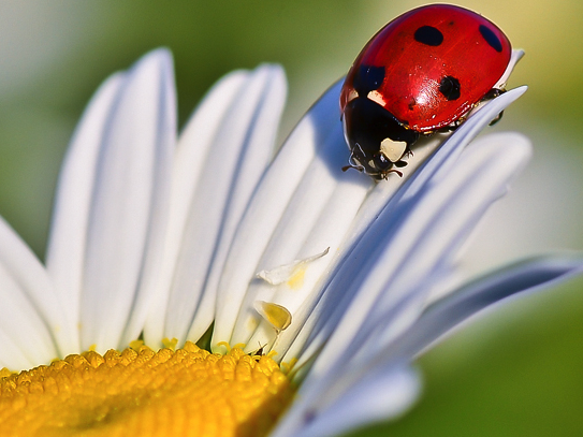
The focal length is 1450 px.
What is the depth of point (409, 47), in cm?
5.1
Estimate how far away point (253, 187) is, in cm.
5.4
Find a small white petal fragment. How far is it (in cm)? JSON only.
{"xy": [290, 271], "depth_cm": 5.1}
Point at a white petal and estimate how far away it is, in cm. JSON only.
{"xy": [115, 203], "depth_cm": 5.6}
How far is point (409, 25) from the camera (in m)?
0.051
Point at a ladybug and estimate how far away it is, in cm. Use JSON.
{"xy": [419, 82], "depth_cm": 5.1}
